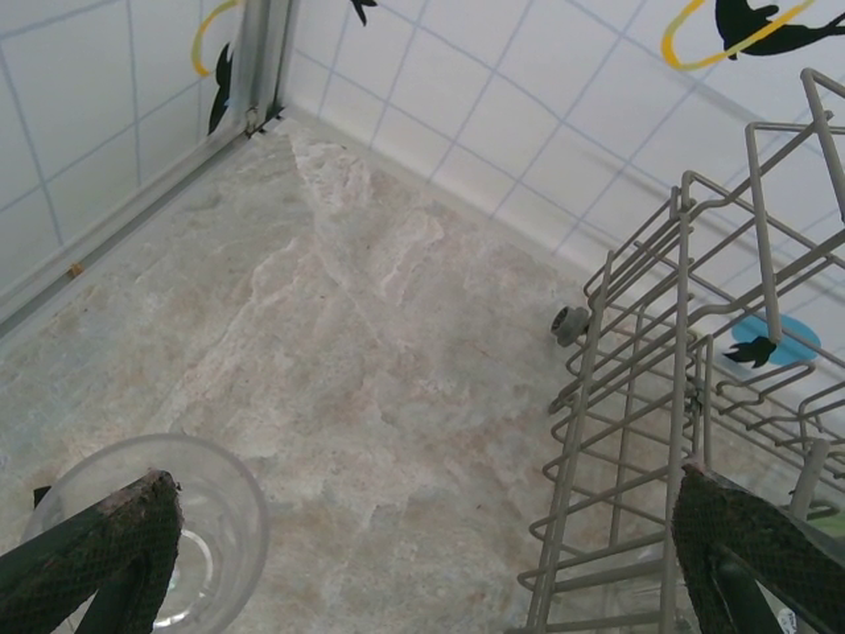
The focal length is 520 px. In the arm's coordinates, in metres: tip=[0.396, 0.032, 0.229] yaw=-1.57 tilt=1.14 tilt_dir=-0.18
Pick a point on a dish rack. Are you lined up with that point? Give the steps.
Dish rack: pixel (602, 547)
Going straight down, the gripper lands at: (271, 623)
Gap right in the image ~ 0.216 m
Gap up in the image ~ 0.051 m
Image right, in the arm's axes = (cos(yaw), sin(yaw)) = (cos(-1.57), sin(-1.57)) = (0.001, -1.000)
Image up, in the arm's axes = (-sin(yaw), cos(yaw)) = (1.000, 0.001)
Move = gap right * image right + gap up * image up = 0.216 * (0.001, -1.000) + 0.051 * (1.000, 0.001) = (0.051, -0.216) m
Goal = tip + move = (0.396, 0.032) + (0.051, -0.216) = (0.447, -0.184) m
Length of the move = sqrt(0.051**2 + (-0.216)**2) = 0.222 m
Lined up (within 0.02 m)? 0.222 >= 0.02, so no
